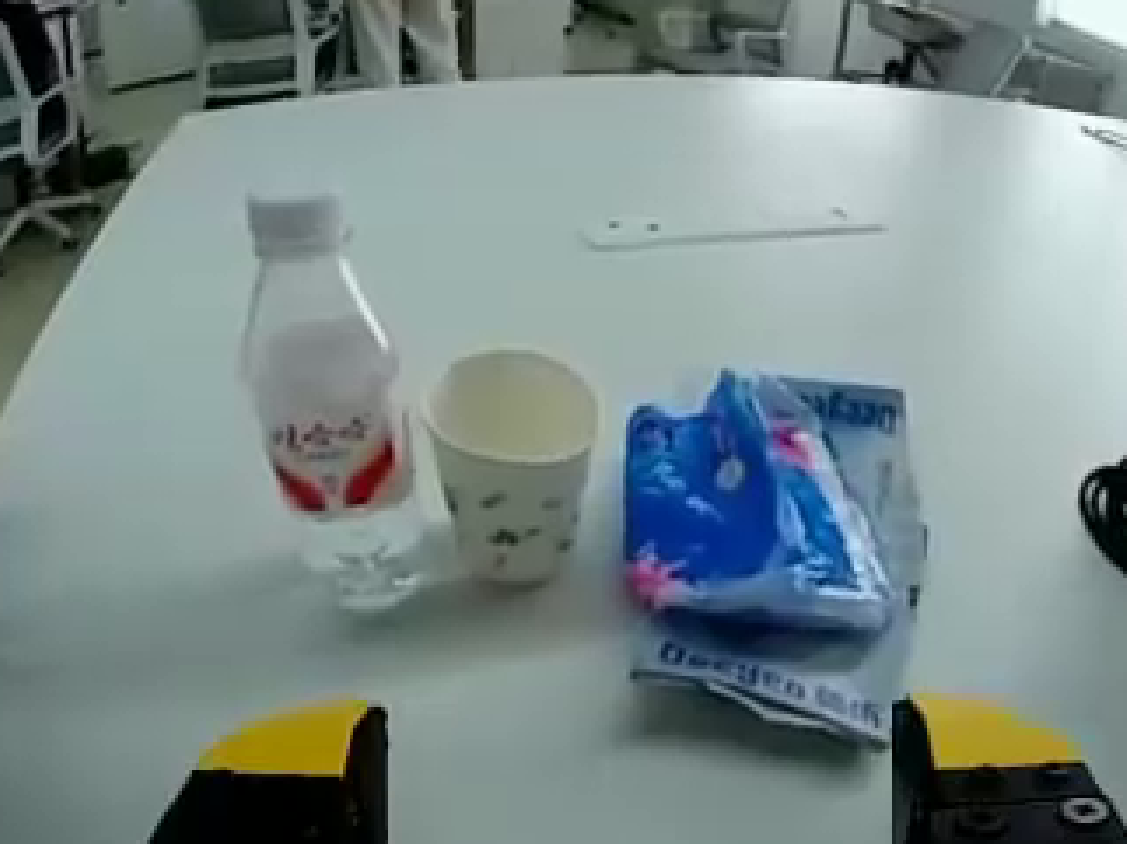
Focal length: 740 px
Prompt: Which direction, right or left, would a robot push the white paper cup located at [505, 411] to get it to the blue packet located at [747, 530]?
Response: right

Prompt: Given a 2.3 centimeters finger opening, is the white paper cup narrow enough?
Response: no

